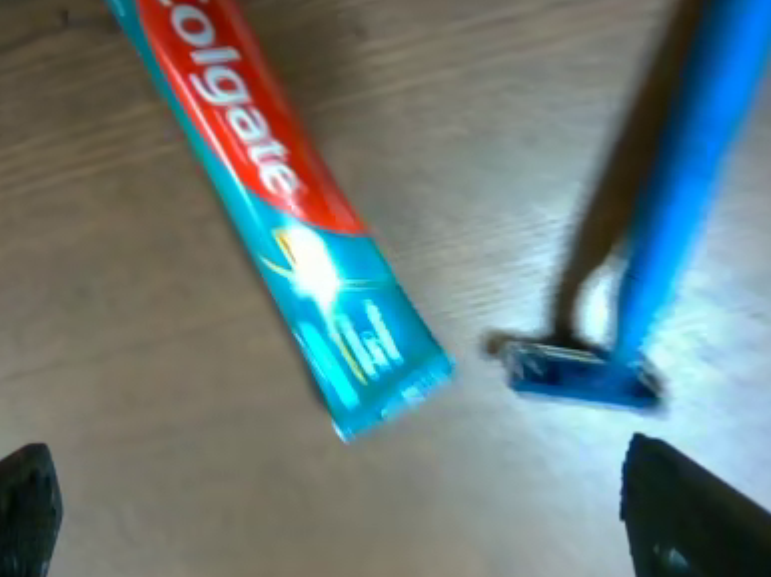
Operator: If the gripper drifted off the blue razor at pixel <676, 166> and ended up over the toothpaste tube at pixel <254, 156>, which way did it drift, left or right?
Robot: Left.
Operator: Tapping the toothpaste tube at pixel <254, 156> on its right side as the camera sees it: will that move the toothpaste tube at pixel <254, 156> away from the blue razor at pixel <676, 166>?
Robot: Yes.
